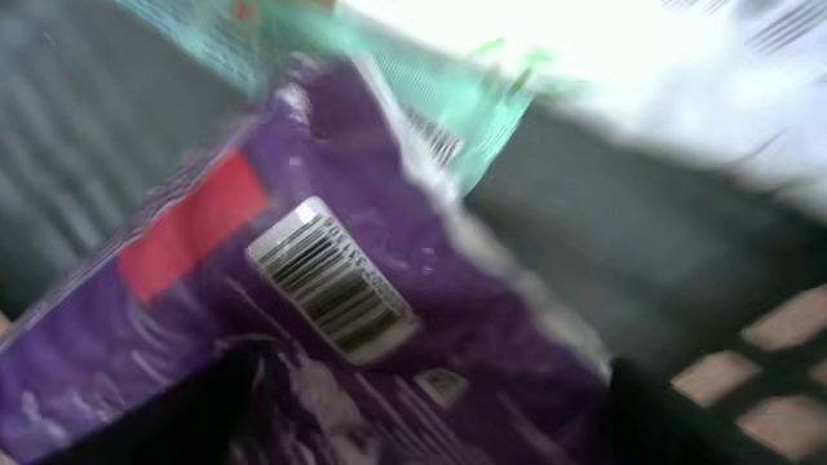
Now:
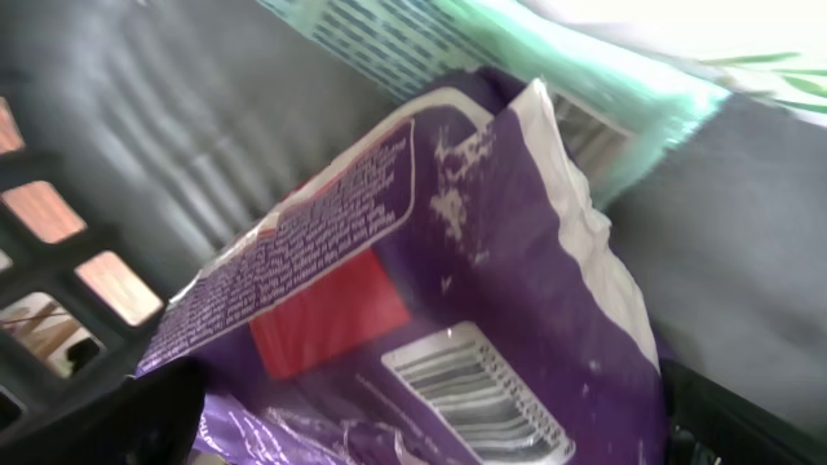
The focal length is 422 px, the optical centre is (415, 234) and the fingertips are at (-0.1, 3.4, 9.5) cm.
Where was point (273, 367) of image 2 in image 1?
[143, 287]
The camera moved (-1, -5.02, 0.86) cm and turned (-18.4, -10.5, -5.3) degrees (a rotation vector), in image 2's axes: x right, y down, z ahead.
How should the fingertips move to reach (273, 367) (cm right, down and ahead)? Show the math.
Same point in image 1: (143, 287)
Lens distortion: small
With the camera's turn undone = (143, 287) rotated by (18.4, 10.5, 5.3) degrees = (241, 131)
Disparity in y = 131 - 367 = -236 px
Pixels from centre = 131 - 234 = -103 px
Depth = (focal length * move down - pixels from centre * move ahead) / disparity = (422 * (-5.02) - (-103) * 0.86) / (-236) = (-2118.44 - (-88.58)) / (-236) = -2029.86 / (-236) = 8.6 cm
Right of the camera = (x - centre x) * depth / focal length = (273 - 415) * 8.6 / 422 = -2.9 cm
Down from the camera = (y - centre y) * depth / focal length = (367 - 234) * 8.6 / 422 = 2.7 cm
From the fingertips = (right, down, depth) - fingertips = (-2.9, 2.7, 8.6) - (-0.1, 3.4, 9.5) = (-2.8, -0.7, -0.9) cm
Is that point where the fingertips would close? maybe
